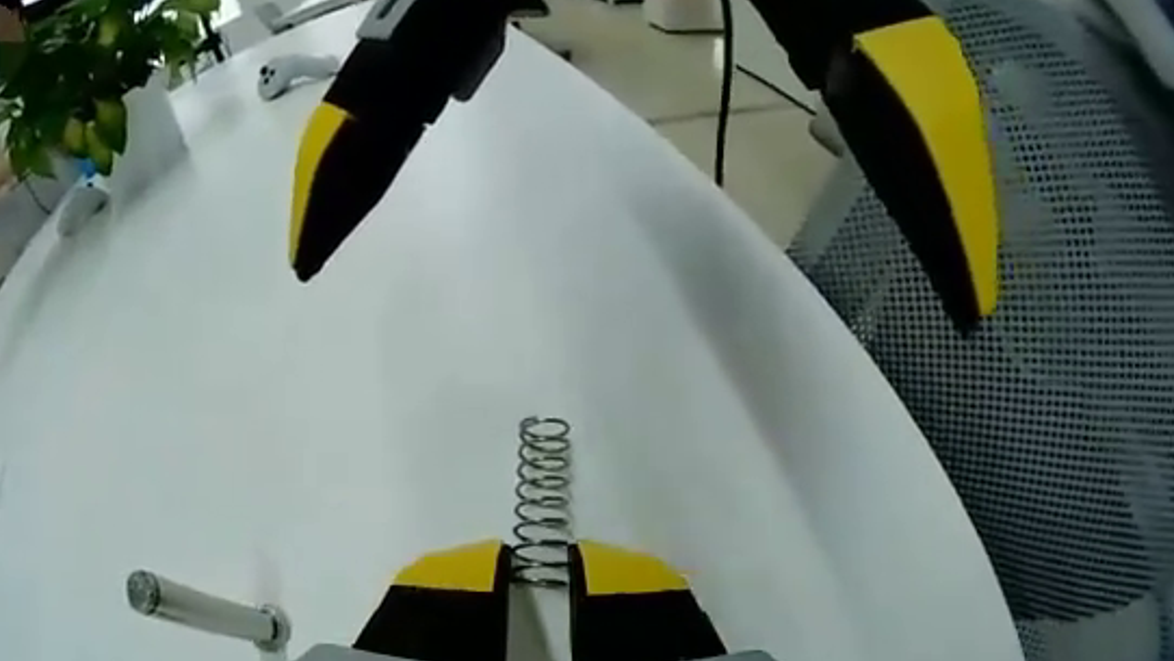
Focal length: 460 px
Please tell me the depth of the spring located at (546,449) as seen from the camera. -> ~14 cm
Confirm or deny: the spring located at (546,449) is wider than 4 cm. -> No
